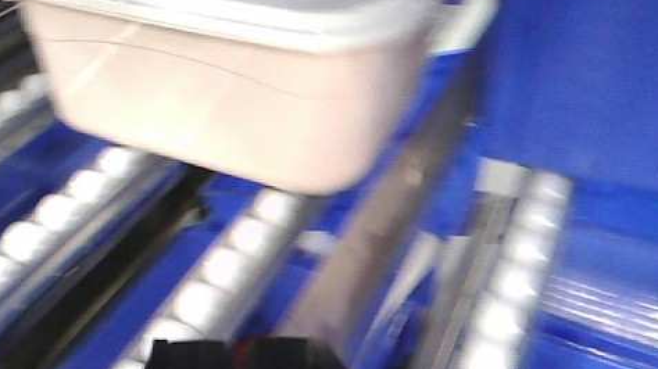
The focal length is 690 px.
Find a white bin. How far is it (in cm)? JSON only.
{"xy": [239, 33], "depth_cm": 40.4}
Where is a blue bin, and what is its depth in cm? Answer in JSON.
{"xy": [582, 58], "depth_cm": 44.7}
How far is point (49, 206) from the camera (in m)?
0.526
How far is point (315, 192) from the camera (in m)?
0.482
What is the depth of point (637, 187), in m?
0.468
